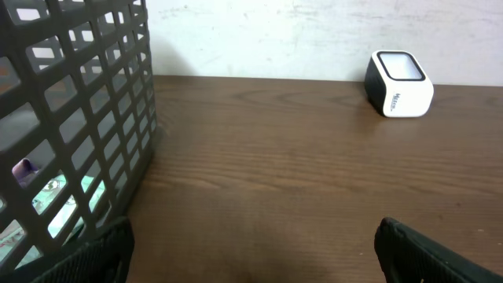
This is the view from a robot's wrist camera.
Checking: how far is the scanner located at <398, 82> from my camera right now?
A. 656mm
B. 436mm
B. 436mm
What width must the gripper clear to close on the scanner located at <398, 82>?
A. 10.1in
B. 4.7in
B. 4.7in
